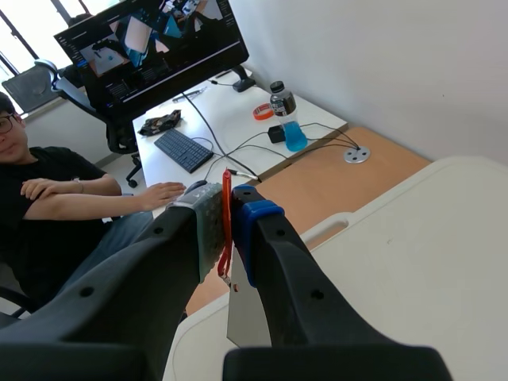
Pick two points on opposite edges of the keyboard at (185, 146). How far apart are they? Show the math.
Real span ≈ 12.3 cm
Opposite edges: (173, 161), (192, 139)
Span in the image = sqrt((192 - 173)^2 + (161 - 139)^2) = 29 px
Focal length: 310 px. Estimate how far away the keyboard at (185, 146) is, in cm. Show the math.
Distance = focal length * real span / span in the image = 310 * 12.3 / 29 = 131.5 cm
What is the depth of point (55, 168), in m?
1.115
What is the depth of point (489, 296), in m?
0.331
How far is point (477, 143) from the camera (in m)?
0.636
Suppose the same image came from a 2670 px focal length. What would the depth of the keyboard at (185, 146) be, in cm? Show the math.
Distance = focal length * real span / span in the image = 2670 * 12.3 / 29 = 1132.4 cm
